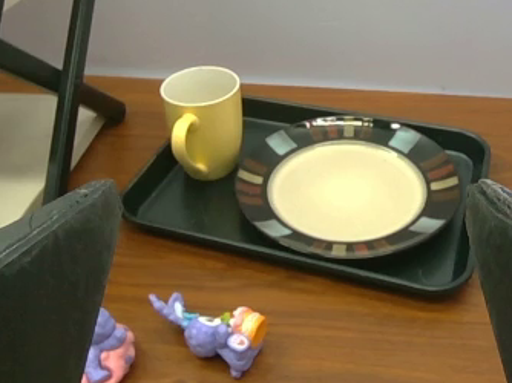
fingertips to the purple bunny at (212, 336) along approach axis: 3.1 inches
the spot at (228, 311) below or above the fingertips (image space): Below
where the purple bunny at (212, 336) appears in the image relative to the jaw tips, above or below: Below
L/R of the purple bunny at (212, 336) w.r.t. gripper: Left
